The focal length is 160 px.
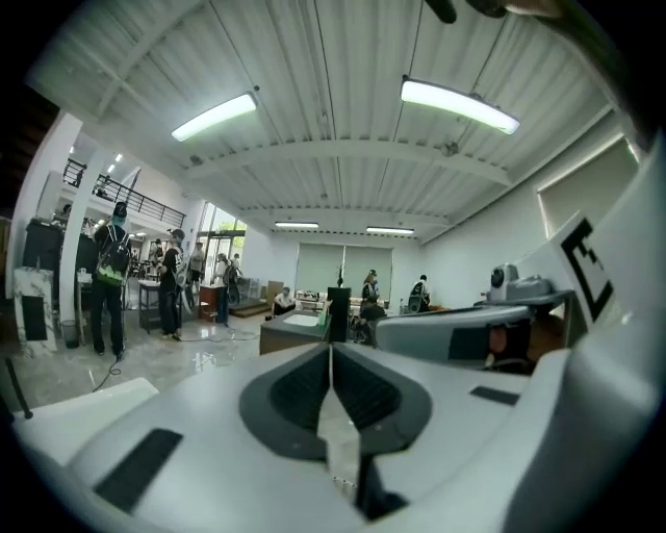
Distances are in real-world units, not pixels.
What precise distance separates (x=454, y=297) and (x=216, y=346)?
4.775 meters

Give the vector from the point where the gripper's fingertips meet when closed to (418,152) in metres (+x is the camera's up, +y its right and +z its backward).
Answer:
(1.420, 1.042, -1.378)

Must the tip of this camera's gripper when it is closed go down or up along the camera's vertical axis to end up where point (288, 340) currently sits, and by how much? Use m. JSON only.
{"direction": "down", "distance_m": 0.464}

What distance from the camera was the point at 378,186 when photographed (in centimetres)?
254.8

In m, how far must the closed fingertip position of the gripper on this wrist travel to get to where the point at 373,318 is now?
2.721

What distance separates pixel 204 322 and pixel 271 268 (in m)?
2.495

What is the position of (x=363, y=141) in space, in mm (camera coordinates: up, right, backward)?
(1516, 395, -1576)

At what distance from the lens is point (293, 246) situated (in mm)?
4711

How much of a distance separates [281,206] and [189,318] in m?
3.235

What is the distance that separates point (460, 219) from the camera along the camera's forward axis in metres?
2.739

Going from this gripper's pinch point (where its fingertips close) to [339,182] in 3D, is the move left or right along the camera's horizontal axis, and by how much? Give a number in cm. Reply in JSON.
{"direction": "right", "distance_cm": 14.7}

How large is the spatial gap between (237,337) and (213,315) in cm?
104.0

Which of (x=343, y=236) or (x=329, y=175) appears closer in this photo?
(x=329, y=175)

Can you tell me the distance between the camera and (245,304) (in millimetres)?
4215

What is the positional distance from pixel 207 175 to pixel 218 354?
3.043 m

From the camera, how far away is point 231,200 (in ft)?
10.773

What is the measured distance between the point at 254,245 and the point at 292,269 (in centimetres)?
156.6

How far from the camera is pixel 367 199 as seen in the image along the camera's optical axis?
300.4 centimetres

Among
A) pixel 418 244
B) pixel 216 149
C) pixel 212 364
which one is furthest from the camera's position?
pixel 418 244

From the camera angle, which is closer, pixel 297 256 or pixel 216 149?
pixel 216 149

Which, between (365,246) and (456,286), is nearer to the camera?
(456,286)

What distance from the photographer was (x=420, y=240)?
4402 millimetres

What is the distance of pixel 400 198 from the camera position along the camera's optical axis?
2786 millimetres

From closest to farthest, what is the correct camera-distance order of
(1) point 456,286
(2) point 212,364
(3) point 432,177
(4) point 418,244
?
(2) point 212,364 < (3) point 432,177 < (1) point 456,286 < (4) point 418,244

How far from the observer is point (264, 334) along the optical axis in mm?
1030

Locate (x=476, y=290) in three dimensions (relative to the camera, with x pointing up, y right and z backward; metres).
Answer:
(-0.488, 2.920, -2.481)

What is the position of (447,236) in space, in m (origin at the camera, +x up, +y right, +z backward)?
(0.774, 3.020, -3.474)
